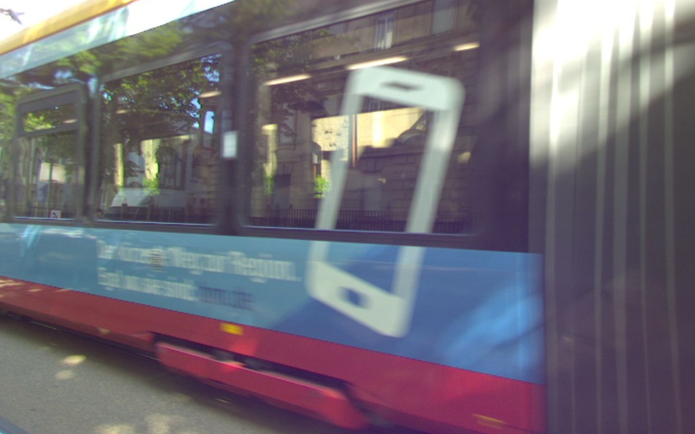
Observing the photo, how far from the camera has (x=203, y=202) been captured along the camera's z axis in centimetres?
561

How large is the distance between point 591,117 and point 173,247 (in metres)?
3.10

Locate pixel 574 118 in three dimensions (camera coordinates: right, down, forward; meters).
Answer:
(0.96, -0.40, 2.47)

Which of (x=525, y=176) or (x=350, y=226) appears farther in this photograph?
(x=350, y=226)

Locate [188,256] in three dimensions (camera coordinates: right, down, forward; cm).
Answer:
(-111, 26, 436)

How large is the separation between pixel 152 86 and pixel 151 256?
127 centimetres

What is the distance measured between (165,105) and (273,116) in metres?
2.94

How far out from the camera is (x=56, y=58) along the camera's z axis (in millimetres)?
6101

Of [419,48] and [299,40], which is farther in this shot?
[419,48]

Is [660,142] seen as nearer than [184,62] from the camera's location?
Yes

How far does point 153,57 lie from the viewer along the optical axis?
4.75 m

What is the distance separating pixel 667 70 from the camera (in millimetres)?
2216

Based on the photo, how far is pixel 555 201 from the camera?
8.15 feet

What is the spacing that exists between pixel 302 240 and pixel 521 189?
1.31 m

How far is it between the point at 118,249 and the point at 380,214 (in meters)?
2.78

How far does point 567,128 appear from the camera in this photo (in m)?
2.50

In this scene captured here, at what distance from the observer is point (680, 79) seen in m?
2.19

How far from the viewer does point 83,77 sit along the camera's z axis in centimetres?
535

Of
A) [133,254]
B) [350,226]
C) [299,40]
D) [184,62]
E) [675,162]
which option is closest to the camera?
[675,162]

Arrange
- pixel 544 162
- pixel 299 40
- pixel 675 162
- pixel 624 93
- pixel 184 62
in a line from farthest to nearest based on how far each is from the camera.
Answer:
pixel 184 62, pixel 299 40, pixel 544 162, pixel 624 93, pixel 675 162

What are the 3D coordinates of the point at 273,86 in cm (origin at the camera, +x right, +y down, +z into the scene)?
(-84, -146, 693)

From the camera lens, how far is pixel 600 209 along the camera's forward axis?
2.39m

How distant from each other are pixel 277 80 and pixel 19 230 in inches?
119
